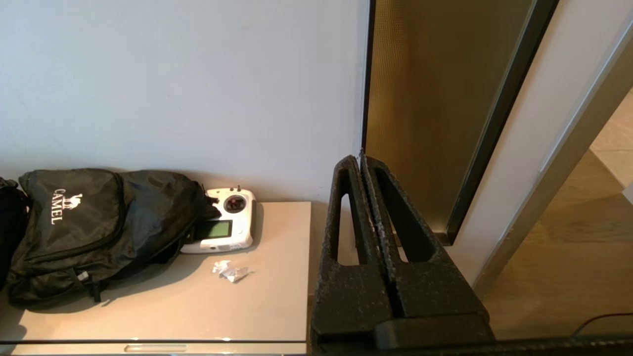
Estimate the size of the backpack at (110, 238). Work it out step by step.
Actual span ≈ 35.0 cm
Endpoints: (23, 238), (183, 238)
Span in the image = 183 − 23 = 160 px
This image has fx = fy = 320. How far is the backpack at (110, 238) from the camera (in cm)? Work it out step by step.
Depth = focal length × actual span / span in the image = 320 × 35.0 / 160 = 70.0 cm
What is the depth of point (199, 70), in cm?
59.6
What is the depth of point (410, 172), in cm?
80.5
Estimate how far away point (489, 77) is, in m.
0.616
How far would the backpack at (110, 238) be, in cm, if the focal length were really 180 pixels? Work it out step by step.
Depth = focal length × actual span / span in the image = 180 × 35.0 / 160 = 39.4 cm
